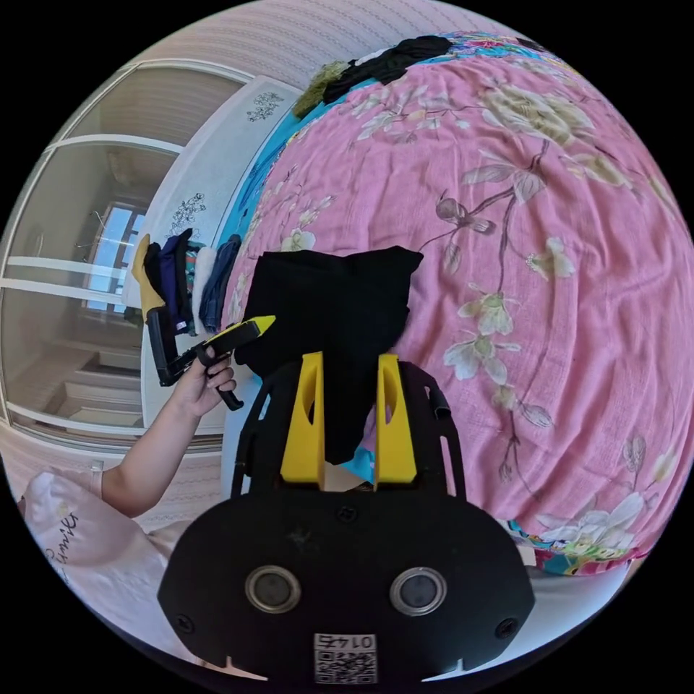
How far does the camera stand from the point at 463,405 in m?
0.14

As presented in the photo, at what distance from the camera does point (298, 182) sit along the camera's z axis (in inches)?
15.30

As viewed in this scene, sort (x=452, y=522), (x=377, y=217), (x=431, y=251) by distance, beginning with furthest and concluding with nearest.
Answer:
(x=377, y=217) → (x=431, y=251) → (x=452, y=522)

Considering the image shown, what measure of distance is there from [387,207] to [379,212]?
12 mm

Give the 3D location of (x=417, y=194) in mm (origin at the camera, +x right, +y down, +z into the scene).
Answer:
(81, -185, 184)

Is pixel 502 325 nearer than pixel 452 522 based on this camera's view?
No

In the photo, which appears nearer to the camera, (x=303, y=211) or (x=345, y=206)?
(x=345, y=206)

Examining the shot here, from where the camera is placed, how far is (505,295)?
4.91 inches

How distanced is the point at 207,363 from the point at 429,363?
0.919 feet

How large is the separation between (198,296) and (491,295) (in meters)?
0.88

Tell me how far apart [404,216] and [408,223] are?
0.041ft

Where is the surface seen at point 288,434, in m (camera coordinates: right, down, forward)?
(-0.022, 0.031, 0.072)

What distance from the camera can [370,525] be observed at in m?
0.04

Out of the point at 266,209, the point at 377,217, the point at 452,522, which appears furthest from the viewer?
the point at 266,209

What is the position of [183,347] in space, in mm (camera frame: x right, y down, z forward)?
(-1156, -45, 1150)

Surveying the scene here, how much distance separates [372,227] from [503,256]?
0.16 meters

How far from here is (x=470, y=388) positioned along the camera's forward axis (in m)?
0.14

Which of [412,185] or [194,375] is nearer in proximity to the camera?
[412,185]

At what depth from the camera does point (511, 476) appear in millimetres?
104

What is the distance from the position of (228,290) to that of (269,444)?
2.444ft

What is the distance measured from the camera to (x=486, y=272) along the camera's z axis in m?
0.14

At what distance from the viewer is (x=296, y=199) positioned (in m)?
0.37

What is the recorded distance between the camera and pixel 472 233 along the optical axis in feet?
0.47
